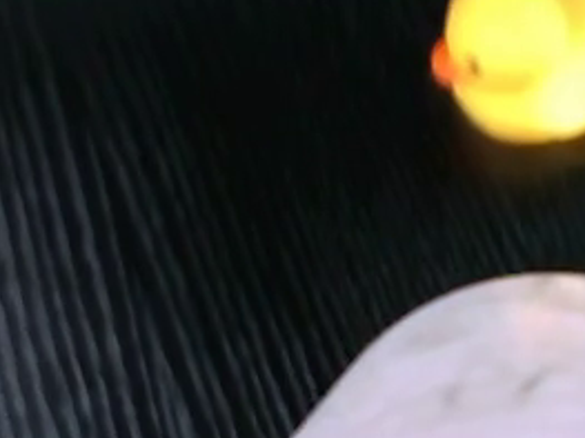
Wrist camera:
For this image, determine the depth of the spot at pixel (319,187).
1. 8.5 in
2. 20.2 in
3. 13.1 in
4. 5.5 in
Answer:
3.
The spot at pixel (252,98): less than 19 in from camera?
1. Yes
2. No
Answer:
1.
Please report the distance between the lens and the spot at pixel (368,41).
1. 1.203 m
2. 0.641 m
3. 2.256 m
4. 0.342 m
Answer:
4.
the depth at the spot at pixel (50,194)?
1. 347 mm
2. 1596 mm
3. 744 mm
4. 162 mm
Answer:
1.
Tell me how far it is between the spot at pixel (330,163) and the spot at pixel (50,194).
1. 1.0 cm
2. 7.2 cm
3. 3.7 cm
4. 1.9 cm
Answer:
2.
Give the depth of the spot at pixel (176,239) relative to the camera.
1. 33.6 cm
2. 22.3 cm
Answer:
1.
